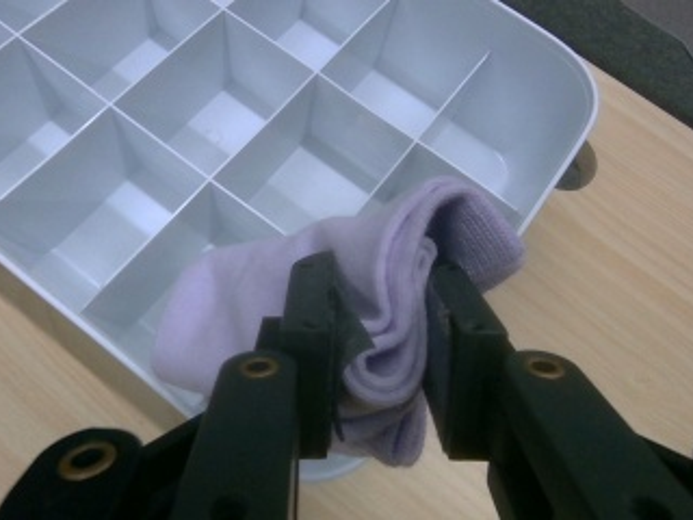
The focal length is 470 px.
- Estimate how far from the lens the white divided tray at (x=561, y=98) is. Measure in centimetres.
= 24.1
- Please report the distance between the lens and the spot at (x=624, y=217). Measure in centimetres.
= 30.0
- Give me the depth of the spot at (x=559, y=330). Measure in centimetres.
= 27.2
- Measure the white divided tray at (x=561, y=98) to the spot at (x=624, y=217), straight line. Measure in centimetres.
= 10.3
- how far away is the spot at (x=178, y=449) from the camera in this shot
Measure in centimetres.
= 6.3
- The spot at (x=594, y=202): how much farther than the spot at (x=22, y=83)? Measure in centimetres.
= 6.4
